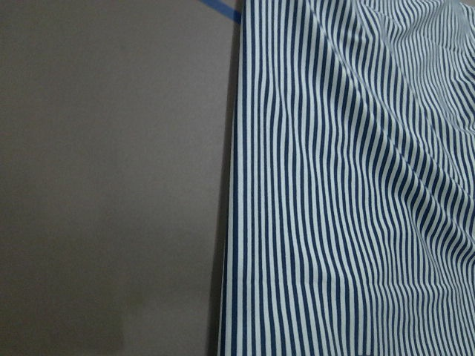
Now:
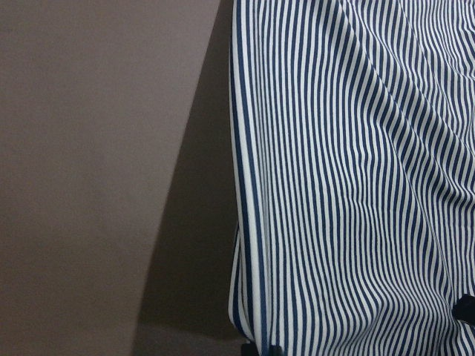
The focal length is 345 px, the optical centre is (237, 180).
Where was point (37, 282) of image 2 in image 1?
out of view
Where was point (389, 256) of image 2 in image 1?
out of view
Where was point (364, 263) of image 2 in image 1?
out of view
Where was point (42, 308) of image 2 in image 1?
out of view
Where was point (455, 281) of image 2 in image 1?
out of view
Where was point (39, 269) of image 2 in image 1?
out of view
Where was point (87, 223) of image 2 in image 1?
out of view
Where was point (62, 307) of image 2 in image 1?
out of view
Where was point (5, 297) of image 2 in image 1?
out of view
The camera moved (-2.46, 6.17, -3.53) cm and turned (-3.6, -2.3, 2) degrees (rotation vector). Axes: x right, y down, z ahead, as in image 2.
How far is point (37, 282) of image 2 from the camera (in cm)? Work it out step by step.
Same point in image 1: out of view, so can't triangulate
Depth by eye: about 17.0 cm
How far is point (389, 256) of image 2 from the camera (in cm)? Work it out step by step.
Same point in image 1: out of view, so can't triangulate
Depth by eye: about 28.4 cm
